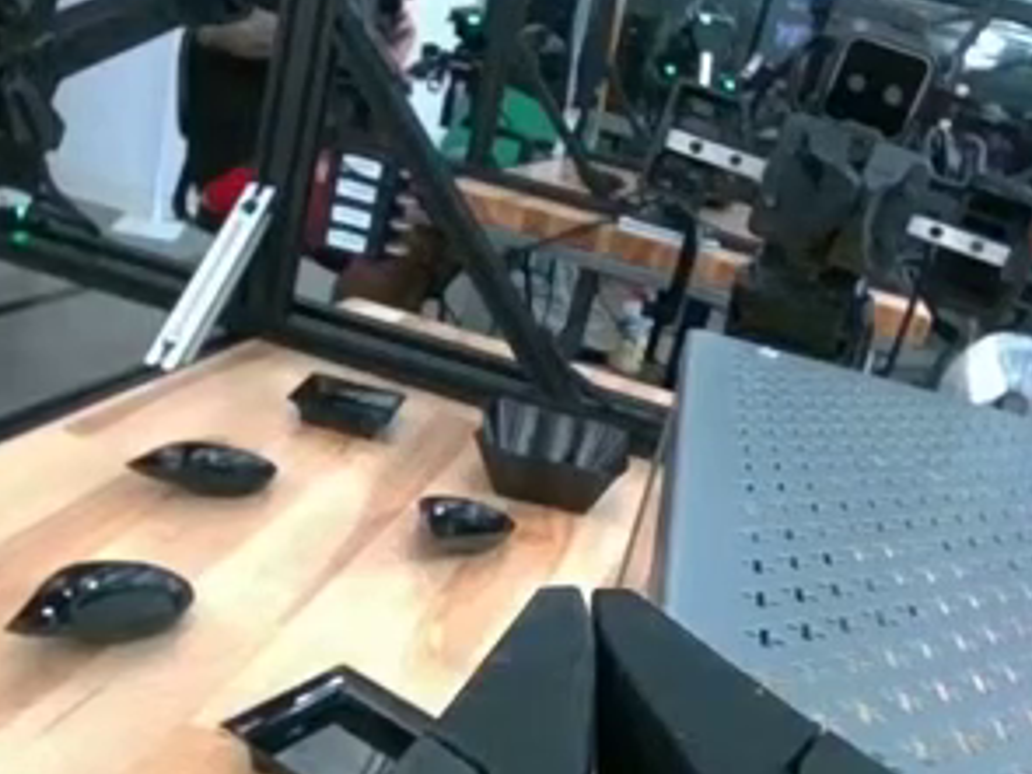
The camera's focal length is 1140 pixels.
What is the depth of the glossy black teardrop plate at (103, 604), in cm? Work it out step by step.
True size: about 6.0 cm
Opposite edges: (26, 602), (190, 602)
Size in the image = 190 - 26 = 164 px
Distance from the camera = focal length * true size / size in the image = 1140 * 6.0 / 164 = 41.7 cm
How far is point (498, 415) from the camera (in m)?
0.684
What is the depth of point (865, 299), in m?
0.586
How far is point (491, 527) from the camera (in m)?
0.576
